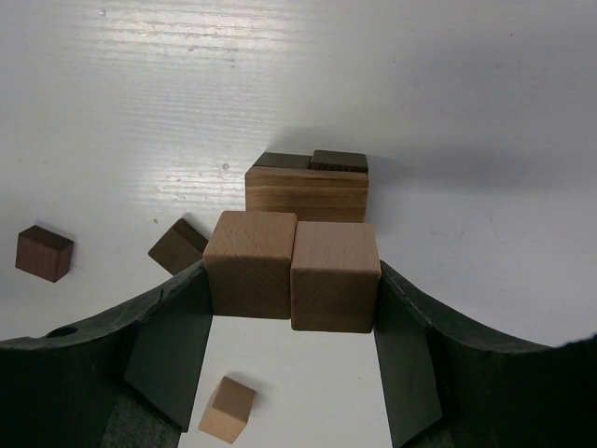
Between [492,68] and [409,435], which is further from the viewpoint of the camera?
[492,68]

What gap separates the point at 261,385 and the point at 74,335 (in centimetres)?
24.3

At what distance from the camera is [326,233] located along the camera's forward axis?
5.46 inches

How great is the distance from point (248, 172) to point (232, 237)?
53mm

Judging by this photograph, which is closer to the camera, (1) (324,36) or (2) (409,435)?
(2) (409,435)

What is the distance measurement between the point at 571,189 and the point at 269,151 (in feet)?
0.571

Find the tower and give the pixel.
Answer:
[307,191]

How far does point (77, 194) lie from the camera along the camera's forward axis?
23.8 cm

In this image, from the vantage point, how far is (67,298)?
10.80 inches

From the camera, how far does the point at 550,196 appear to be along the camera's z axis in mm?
209

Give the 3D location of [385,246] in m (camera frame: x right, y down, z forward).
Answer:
(0.050, 0.016, 0.232)

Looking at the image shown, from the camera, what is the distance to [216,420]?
27.0cm

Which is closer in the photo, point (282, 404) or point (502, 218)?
point (502, 218)

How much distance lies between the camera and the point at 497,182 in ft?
0.685

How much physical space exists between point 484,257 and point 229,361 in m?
0.200

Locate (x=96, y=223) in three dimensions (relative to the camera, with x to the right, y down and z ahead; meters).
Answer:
(-0.141, 0.001, 0.246)

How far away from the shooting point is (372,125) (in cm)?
20.3

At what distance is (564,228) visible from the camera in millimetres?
216
